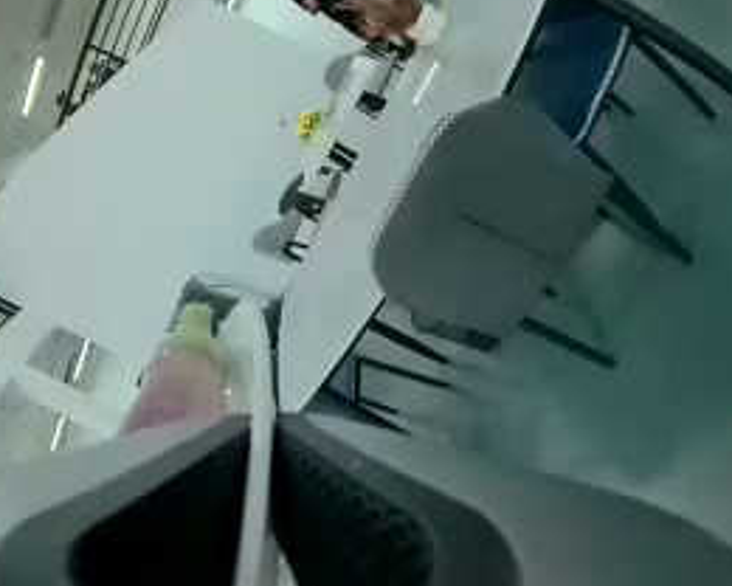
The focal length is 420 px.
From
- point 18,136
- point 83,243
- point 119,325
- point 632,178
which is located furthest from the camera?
point 18,136

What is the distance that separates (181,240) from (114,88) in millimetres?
1641

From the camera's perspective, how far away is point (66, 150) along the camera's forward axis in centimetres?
334.4

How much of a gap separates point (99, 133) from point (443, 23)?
366.5cm

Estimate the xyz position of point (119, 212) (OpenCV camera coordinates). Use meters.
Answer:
(-2.450, -0.755, 3.737)

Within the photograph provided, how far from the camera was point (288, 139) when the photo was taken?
362.3 cm

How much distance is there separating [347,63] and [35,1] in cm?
698.0

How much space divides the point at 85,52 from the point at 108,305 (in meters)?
3.439

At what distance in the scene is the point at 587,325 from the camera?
127.7cm

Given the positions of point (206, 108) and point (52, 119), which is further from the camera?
point (52, 119)

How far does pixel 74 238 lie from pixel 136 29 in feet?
9.571

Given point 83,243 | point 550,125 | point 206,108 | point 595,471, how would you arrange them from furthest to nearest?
point 83,243
point 206,108
point 595,471
point 550,125

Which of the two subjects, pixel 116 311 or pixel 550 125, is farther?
pixel 116 311

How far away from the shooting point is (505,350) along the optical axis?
1568 millimetres

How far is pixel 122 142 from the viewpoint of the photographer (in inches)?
133.85

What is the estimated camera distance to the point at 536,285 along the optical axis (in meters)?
0.855

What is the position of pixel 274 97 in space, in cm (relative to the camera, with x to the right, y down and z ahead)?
(-76.9, -172.1, 342.4)

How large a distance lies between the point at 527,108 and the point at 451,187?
221 millimetres

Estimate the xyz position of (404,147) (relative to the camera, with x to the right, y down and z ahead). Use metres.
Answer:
(0.099, -0.346, 0.999)

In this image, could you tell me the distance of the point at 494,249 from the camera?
2.490 ft

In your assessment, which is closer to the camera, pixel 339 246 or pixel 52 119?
pixel 339 246

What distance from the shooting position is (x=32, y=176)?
3408mm

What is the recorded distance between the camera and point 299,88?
134.60 inches
